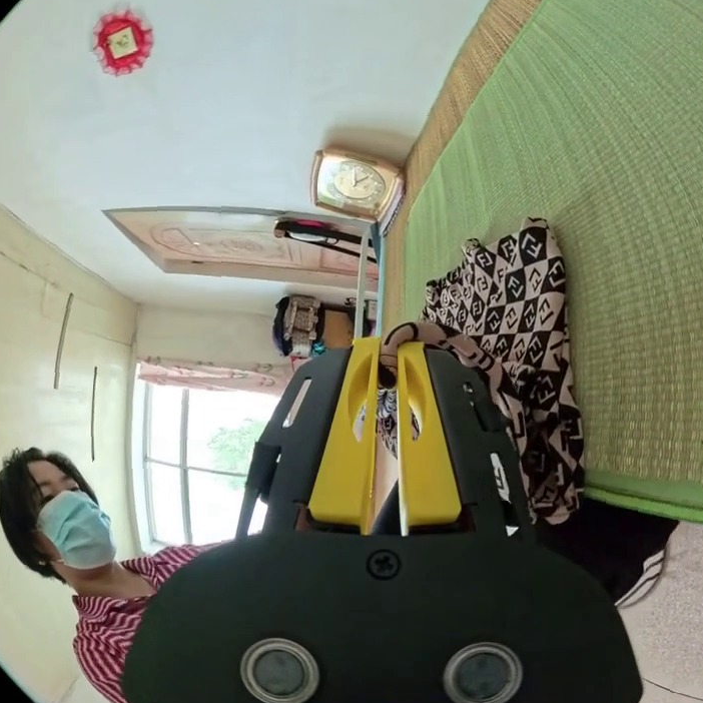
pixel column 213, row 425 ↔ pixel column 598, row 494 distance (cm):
391.2
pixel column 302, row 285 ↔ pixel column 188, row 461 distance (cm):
284.9
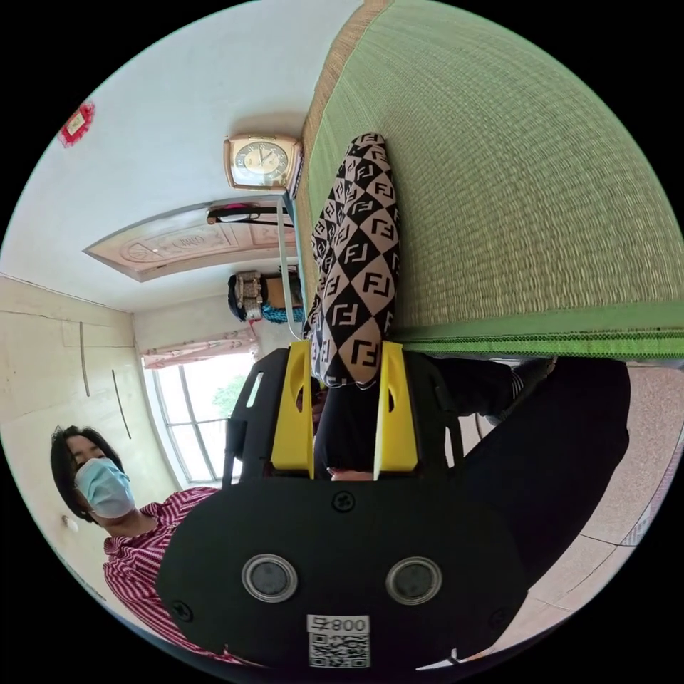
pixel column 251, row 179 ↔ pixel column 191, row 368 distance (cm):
317.0
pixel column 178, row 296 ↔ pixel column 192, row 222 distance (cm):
182.6
